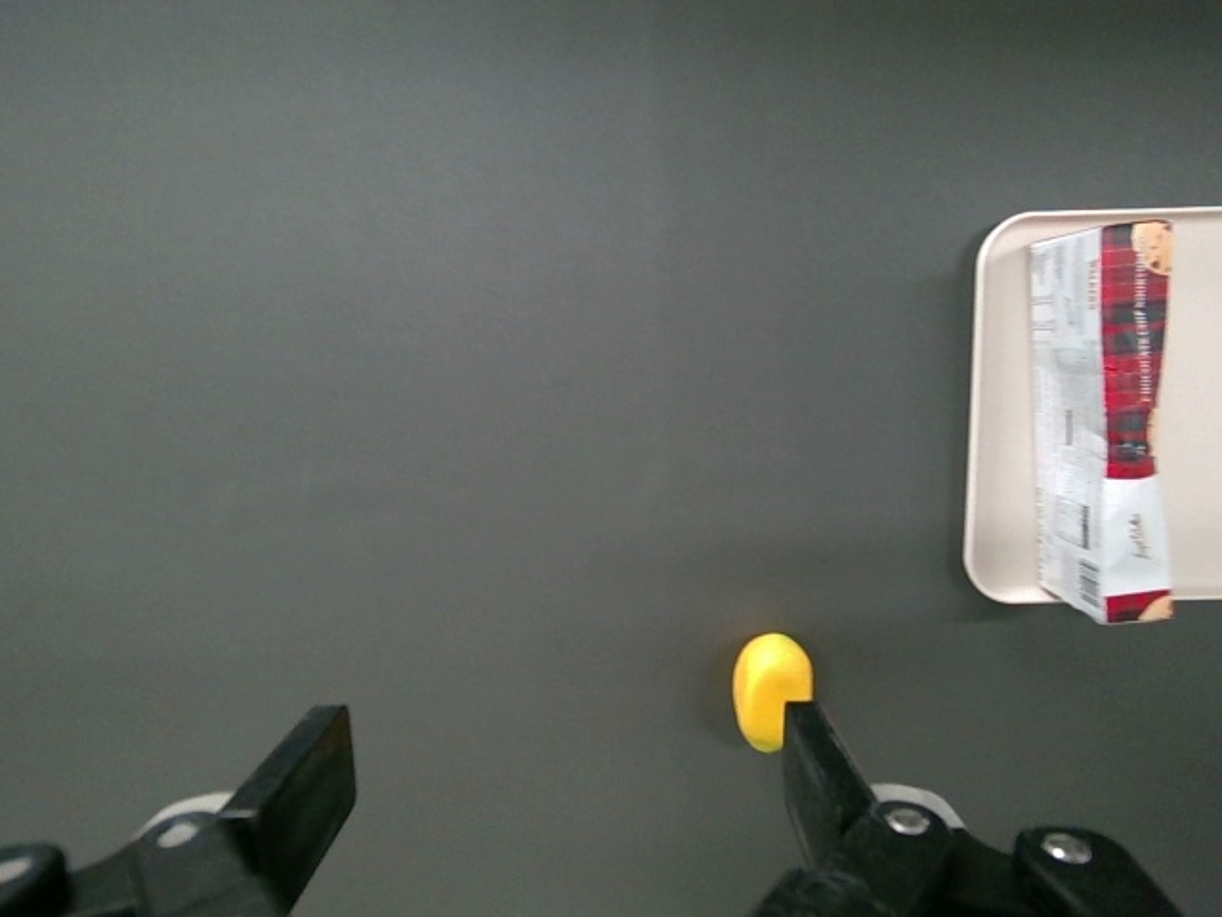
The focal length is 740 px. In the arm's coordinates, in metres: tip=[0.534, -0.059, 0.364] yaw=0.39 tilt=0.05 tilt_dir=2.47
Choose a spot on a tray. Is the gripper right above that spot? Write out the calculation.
Tray: at (993, 402)
Going straight down, the gripper lands at: (608, 482)
Gap right in the image ~ 0.264 m
Gap up in the image ~ 0.051 m
Image right, in the arm's axes = (cos(yaw), sin(yaw)) = (cos(0.39), sin(0.39)) = (0.925, 0.380)
Image up, in the arm's axes = (-sin(yaw), cos(yaw)) = (-0.380, 0.925)
Move = gap right * image right + gap up * image up = 0.264 * (0.925, 0.380) + 0.051 * (-0.380, 0.925) = (0.225, 0.147) m
Target = tip + move = (0.534, -0.059) + (0.225, 0.147) = (0.759, 0.088) m
Length of the move = sqrt(0.225**2 + 0.147**2) = 0.269 m
Lined up (within 0.02 m)? 0.269 >= 0.02, so no
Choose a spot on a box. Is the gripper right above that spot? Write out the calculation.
Box: at (1106, 423)
Going straight down, the gripper lands at: (608, 482)
Gap right in the image ~ 0.292 m
Gap up in the image ~ 0.041 m
Image right, in the arm's axes = (cos(yaw), sin(yaw)) = (cos(0.39), sin(0.39)) = (0.925, 0.380)
Image up, in the arm's axes = (-sin(yaw), cos(yaw)) = (-0.380, 0.925)
Move = gap right * image right + gap up * image up = 0.292 * (0.925, 0.380) + 0.041 * (-0.380, 0.925) = (0.255, 0.149) m
Target = tip + move = (0.534, -0.059) + (0.255, 0.149) = (0.789, 0.090) m
Length of the move = sqrt(0.255**2 + 0.149**2) = 0.295 m
Lined up (within 0.02 m)? 0.295 >= 0.02, so no
